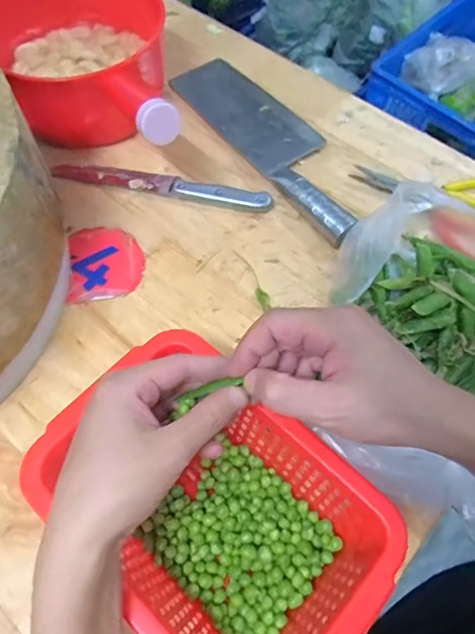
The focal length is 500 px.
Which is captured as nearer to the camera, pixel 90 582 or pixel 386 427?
pixel 90 582

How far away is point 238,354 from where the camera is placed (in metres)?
0.32

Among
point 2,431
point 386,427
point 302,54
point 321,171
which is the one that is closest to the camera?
point 386,427

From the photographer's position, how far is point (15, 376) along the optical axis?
445mm

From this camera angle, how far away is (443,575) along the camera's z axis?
513 millimetres

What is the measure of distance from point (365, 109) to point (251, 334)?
1.372 feet

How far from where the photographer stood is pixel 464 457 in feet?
0.96

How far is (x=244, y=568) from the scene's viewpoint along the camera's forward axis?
36.3 cm

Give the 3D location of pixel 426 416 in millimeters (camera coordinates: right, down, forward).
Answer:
(109, 57, 287)

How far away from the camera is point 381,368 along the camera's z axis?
0.29 m

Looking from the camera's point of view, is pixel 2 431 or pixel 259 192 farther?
pixel 259 192

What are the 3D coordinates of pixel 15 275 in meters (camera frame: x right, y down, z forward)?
(-0.165, -0.031, 0.368)

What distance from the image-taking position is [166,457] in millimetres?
287

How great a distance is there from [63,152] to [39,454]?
1.220ft

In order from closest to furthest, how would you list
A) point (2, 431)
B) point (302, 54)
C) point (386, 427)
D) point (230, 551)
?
1. point (386, 427)
2. point (230, 551)
3. point (2, 431)
4. point (302, 54)

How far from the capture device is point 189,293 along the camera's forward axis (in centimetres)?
48.5

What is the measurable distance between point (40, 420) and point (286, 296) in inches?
9.78

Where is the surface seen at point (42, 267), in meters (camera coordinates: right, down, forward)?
(-0.161, -0.041, 0.410)

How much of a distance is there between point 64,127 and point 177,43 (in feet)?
0.75

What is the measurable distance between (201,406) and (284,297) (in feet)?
0.65

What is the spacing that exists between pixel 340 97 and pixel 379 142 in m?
0.08

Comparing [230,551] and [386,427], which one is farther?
[230,551]

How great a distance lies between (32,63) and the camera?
23.15 inches
